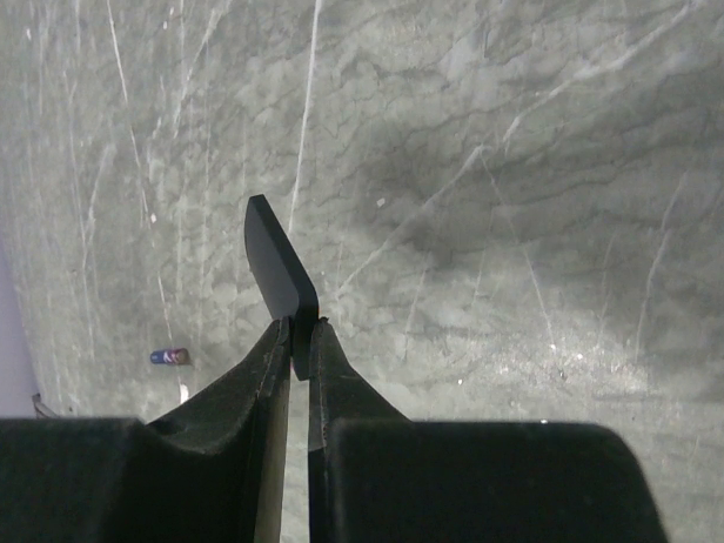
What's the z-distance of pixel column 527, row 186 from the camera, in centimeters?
About 15.8 centimeters from the camera.

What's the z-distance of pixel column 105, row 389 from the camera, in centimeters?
About 49.0 centimeters from the camera.

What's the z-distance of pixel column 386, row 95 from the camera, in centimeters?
About 18.5 centimeters from the camera.

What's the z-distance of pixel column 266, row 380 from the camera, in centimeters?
About 9.6 centimeters from the camera.

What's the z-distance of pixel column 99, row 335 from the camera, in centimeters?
About 47.1 centimeters from the camera.

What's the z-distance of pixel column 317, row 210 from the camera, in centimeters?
About 22.3 centimeters from the camera.

